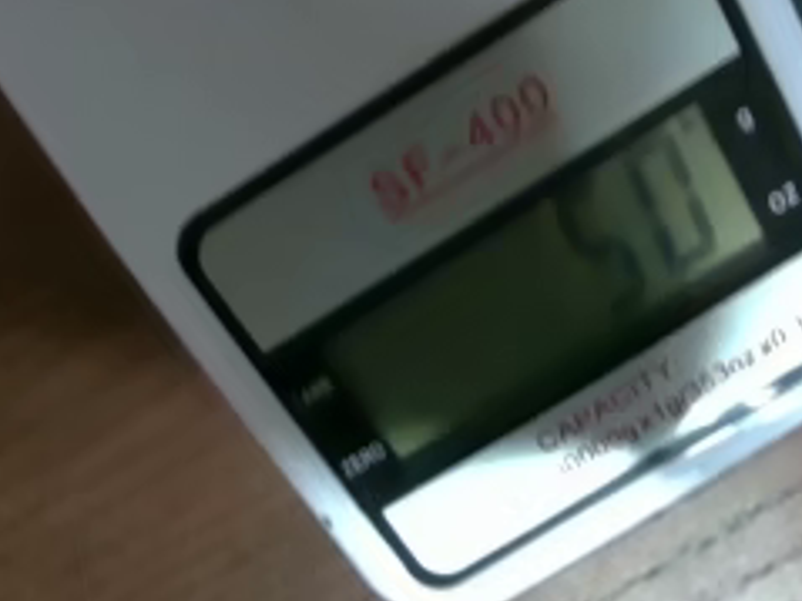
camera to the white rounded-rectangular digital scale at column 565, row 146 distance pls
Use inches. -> I'd say 4.9 in.
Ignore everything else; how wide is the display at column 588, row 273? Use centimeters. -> roughly 2.2 cm
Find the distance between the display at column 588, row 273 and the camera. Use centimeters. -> 13.0 cm, roughly.
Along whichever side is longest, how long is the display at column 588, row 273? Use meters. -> I'd say 0.052 m.
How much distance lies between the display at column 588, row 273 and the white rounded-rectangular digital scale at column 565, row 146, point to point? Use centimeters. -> Looks like 1.5 cm.
